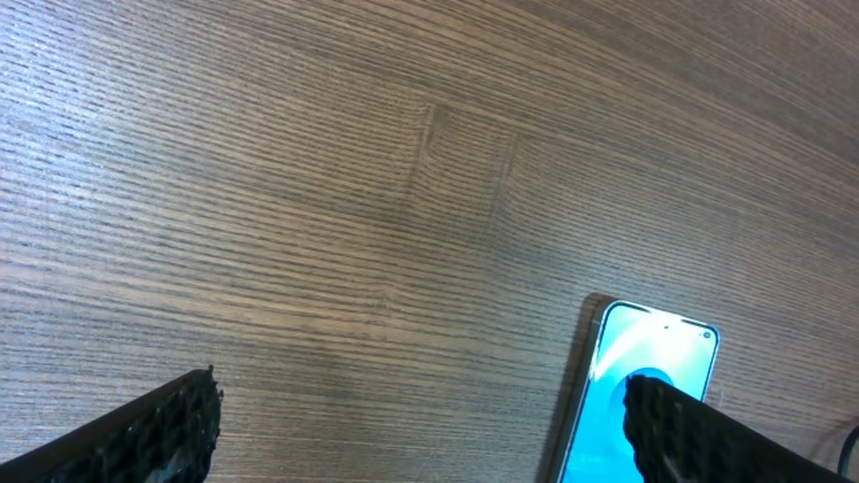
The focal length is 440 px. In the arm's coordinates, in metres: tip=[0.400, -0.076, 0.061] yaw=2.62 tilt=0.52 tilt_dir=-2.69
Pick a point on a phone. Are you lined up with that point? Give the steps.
Phone: at (646, 341)
Going straight down, the gripper lands at: (368, 323)
Gap right in the image ≈ 0.126 m
Gap up in the image ≈ -0.015 m
Image right, in the arm's axes = (cos(yaw), sin(yaw)) = (cos(2.62), sin(2.62)) = (-0.867, 0.498)
Image up, in the arm's axes = (-sin(yaw), cos(yaw)) = (-0.498, -0.867)
Move = gap right × image right + gap up × image up = 0.126 × (-0.867, 0.498) + (-0.015) × (-0.498, -0.867) = (-0.102, 0.076) m
Goal = tip + move = (0.400, -0.076) + (-0.102, 0.076) = (0.298, 0.000) m
Length of the move = √((-0.102)² + 0.076²) = 0.127 m
Lined up (within 0.02 m)? 0.127 ≥ 0.02, so no
